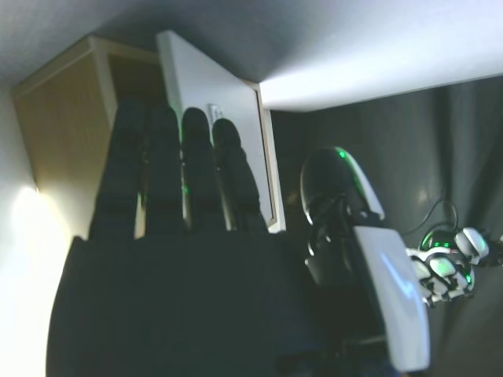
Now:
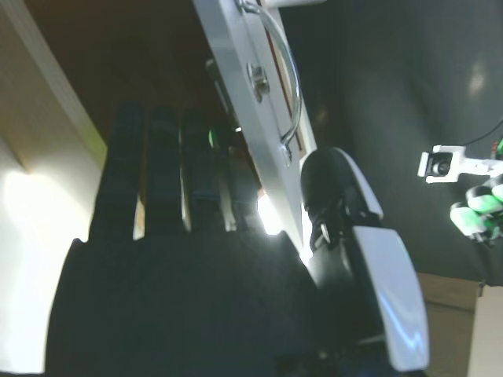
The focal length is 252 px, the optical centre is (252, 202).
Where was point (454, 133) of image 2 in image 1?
[399, 229]
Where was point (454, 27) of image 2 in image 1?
[400, 149]
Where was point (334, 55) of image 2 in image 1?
[309, 151]
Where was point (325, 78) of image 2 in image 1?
[300, 167]
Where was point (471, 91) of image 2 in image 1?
[412, 198]
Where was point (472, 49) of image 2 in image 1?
[413, 166]
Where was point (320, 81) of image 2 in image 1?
[295, 168]
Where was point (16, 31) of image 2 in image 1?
[102, 96]
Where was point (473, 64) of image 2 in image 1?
[413, 178]
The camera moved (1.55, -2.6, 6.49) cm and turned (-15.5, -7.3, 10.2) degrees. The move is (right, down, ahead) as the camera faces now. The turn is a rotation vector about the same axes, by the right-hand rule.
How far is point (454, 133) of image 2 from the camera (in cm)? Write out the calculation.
Match in image 1: (399, 229)
Lens distortion: too large to triangulate
Estimated depth: about 61.9 cm
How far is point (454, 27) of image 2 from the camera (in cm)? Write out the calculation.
Match in image 1: (400, 149)
Lens distortion: too large to triangulate
Estimated depth: about 51.0 cm
